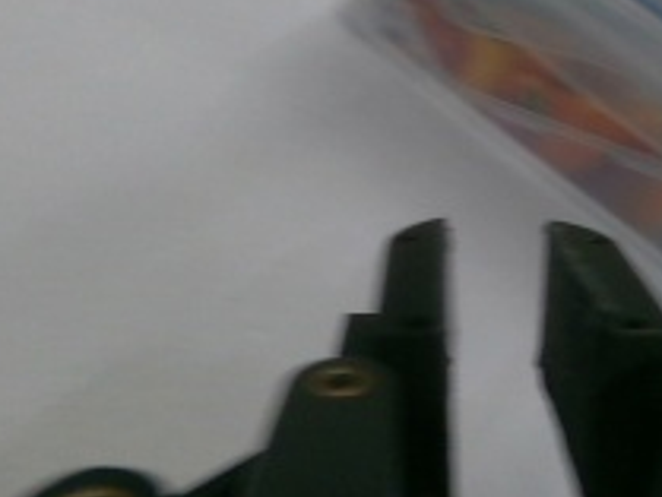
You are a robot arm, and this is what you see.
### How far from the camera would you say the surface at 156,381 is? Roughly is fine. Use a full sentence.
From the lens, the surface at 156,381 is about 148 mm away.

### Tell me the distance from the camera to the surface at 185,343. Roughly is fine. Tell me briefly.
The camera depth at the surface at 185,343 is 153 mm.

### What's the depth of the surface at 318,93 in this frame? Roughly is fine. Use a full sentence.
The surface at 318,93 appears at a camera distance of 198 mm.

